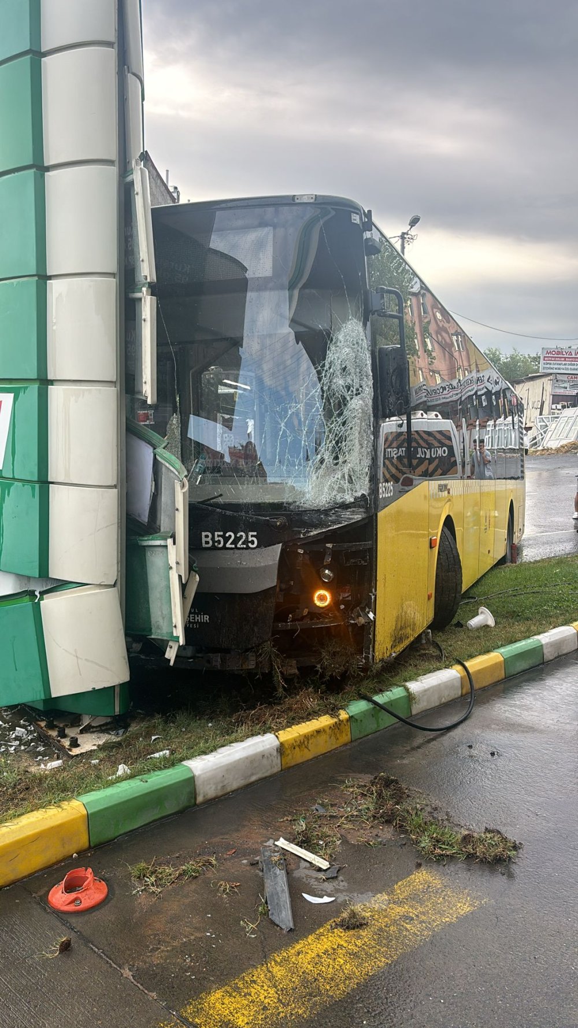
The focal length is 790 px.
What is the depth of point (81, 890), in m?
3.367
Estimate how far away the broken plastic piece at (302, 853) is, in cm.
373.4
